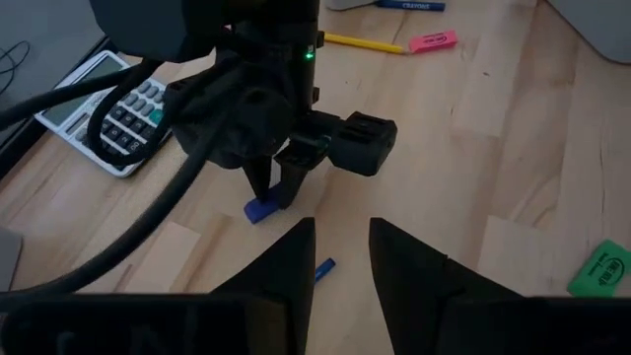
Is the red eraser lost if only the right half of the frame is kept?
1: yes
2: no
2
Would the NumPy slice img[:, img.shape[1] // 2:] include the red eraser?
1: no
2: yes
2
